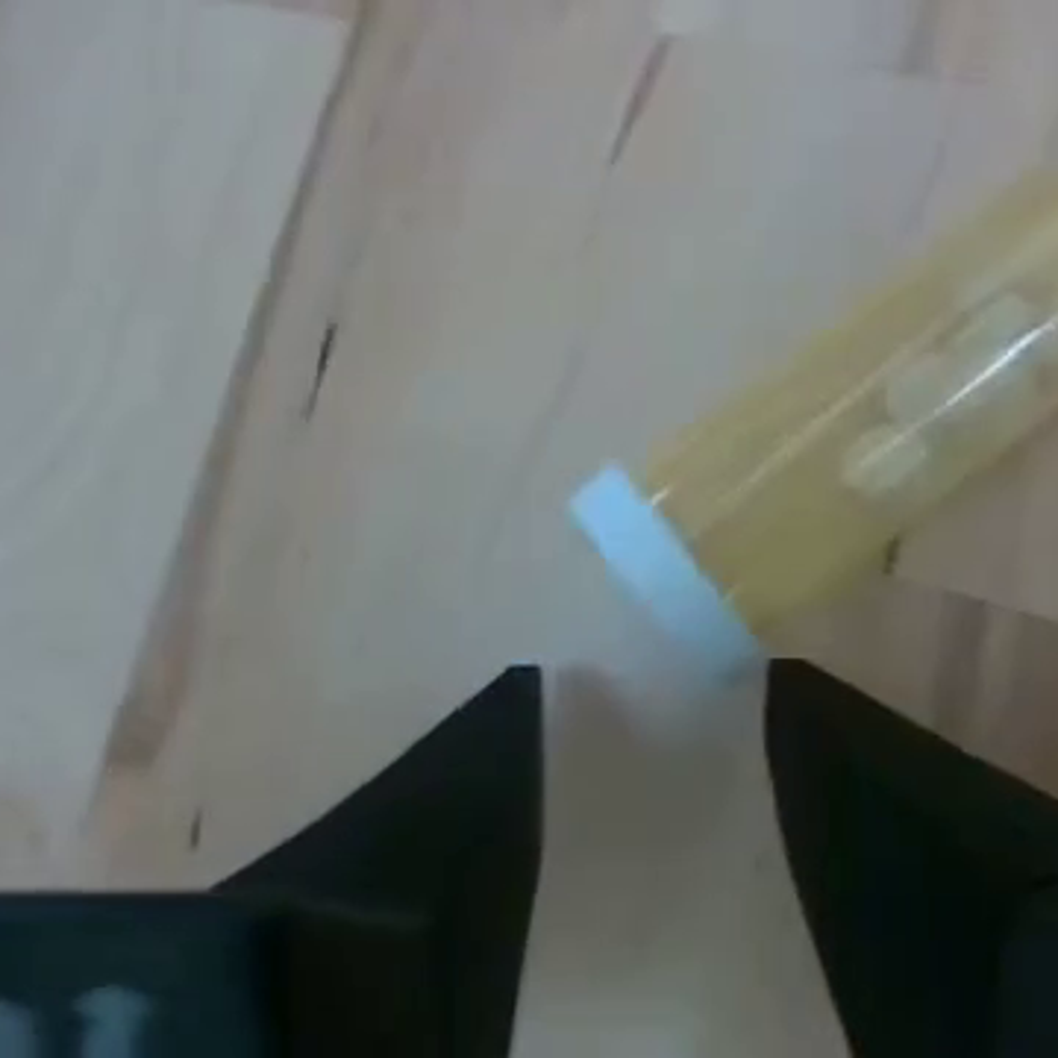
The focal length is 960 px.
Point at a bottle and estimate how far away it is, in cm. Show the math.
Position in the image: (759, 512)
Endpoints: (820, 335), (948, 493)
Span in the image = √((948 - 820)² + (493 - 335)²) = 203 px
Actual span ≈ 2.5 cm
Distance = focal length · actual span / span in the image = 960 · 2.5 / 203 = 11.8 cm
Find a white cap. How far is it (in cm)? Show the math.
Position in the image: (642, 545)
Endpoints: (590, 479), (737, 674)
Span in the image = √((737 - 590)² + (674 - 479)²) = 244 px
Actual span ≈ 3.1 cm
Distance = focal length · actual span / span in the image = 960 · 3.1 / 244 = 12.2 cm
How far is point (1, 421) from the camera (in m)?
0.144
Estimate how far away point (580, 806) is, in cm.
12.0
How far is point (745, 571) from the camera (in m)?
0.110
